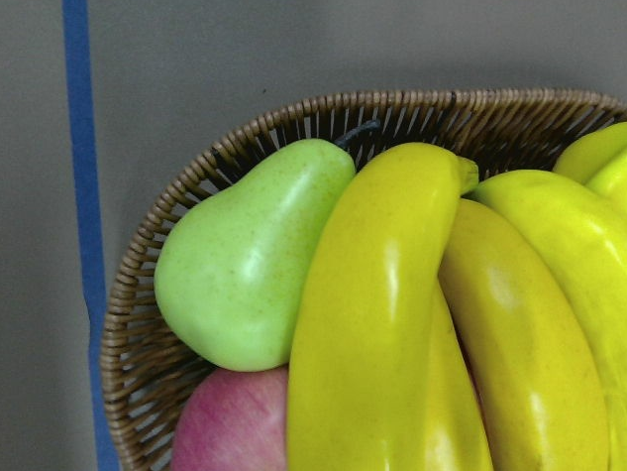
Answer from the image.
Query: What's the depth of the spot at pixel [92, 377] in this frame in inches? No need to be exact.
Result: ~9 inches
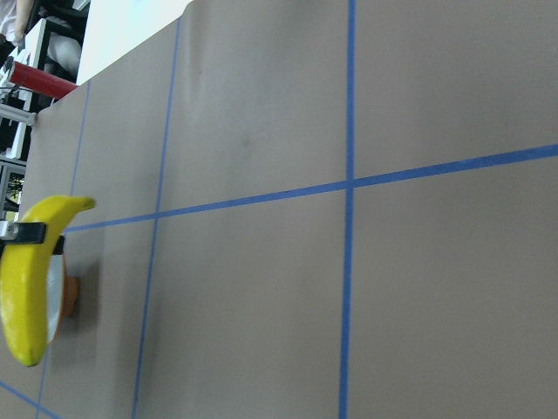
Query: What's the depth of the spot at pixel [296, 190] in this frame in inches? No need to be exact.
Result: ~20 inches
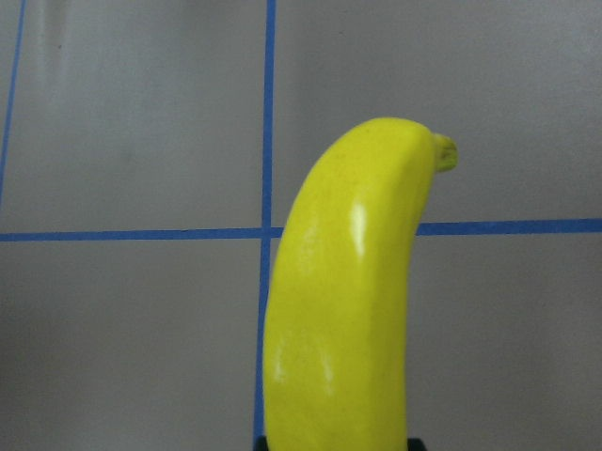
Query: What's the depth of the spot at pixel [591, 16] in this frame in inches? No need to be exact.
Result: ~13 inches
